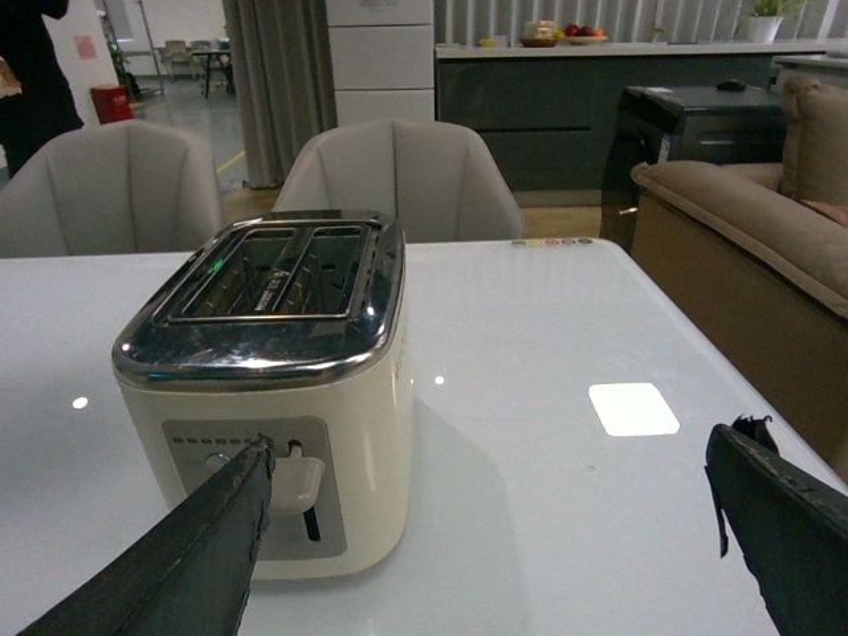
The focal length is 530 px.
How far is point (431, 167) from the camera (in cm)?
101.5
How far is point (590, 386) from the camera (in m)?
0.54
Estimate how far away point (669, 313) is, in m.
0.67
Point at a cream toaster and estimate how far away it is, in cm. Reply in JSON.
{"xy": [278, 384], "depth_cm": 24.7}
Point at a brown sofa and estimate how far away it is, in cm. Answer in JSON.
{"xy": [743, 225], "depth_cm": 120.5}
